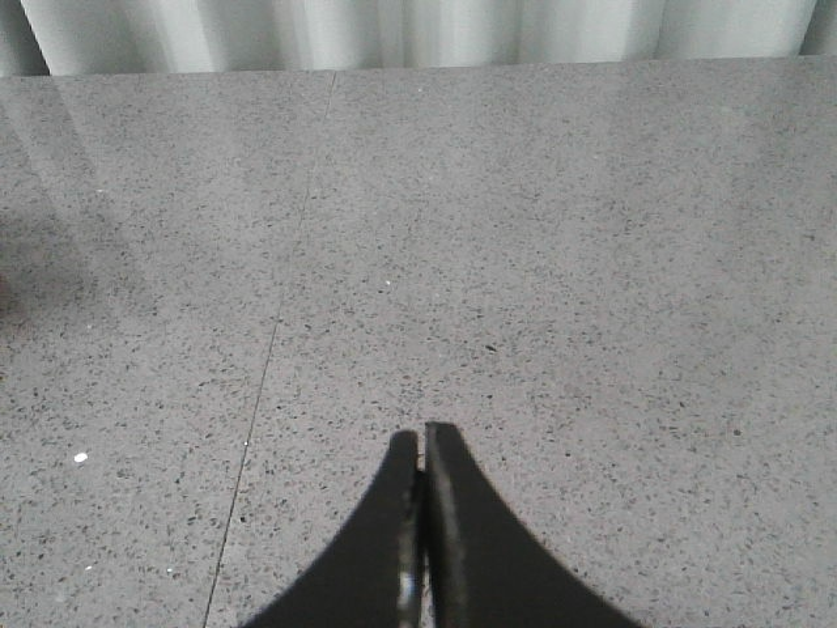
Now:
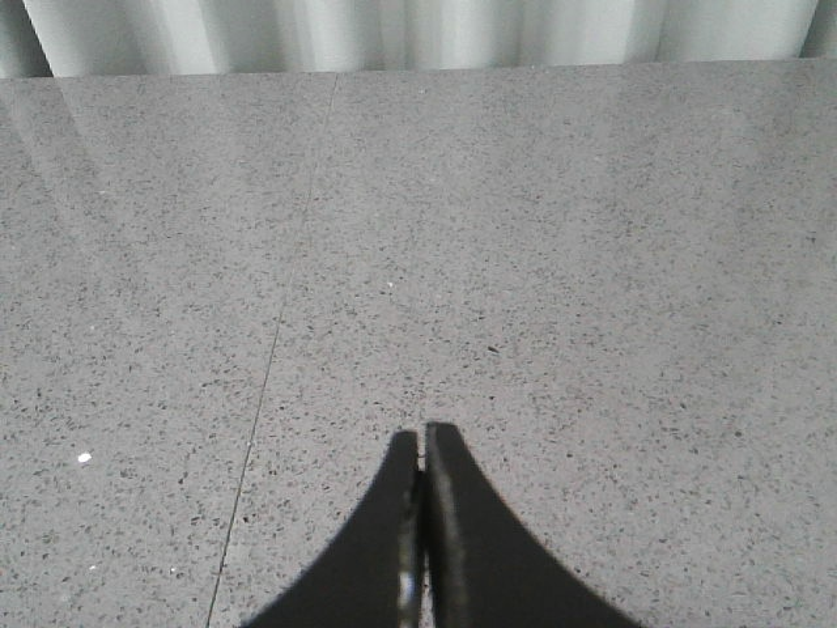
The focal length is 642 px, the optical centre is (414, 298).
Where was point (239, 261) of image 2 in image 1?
[237, 259]
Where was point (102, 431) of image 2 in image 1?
[99, 430]
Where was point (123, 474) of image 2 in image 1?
[120, 474]
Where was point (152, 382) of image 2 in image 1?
[149, 382]
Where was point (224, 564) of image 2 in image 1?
[220, 564]
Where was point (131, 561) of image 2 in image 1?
[127, 562]
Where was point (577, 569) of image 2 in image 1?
[575, 569]
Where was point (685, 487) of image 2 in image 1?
[684, 486]
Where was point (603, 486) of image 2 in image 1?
[601, 485]
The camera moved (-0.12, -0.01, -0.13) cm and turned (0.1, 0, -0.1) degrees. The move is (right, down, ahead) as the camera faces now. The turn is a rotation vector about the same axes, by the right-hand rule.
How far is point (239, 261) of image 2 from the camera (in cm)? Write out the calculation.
Match in image 1: (237, 259)
Lens distortion: small
With the camera's turn undone = (237, 259) rotated by (-0.1, 0, 0.1) degrees = (237, 260)
Shift in x = 237 − 239 = -2 px, too small to triangulate
Estimated depth ≈ 42.0 cm
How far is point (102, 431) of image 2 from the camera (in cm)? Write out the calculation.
Match in image 1: (99, 430)
Lens distortion: small
With the camera's turn undone = (99, 430) rotated by (-0.1, 0, 0.1) degrees = (99, 431)
Shift in x = 99 − 102 = -3 px, too small to triangulate
Estimated depth ≈ 32.5 cm
